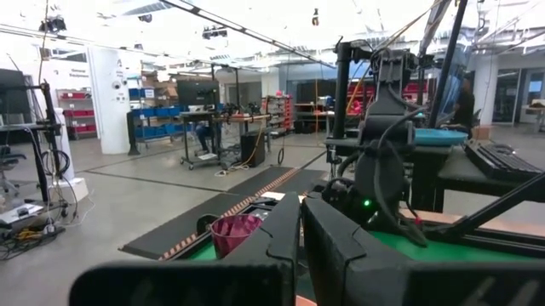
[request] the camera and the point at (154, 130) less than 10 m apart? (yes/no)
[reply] Yes.
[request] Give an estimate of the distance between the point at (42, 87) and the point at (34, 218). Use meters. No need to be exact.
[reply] 1.2 m.
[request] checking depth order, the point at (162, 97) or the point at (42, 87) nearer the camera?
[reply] The point at (42, 87).
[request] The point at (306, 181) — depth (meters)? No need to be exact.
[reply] 3.7 m.
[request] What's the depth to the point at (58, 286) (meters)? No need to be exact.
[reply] 1.8 m.
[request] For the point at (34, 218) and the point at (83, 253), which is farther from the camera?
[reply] The point at (34, 218).
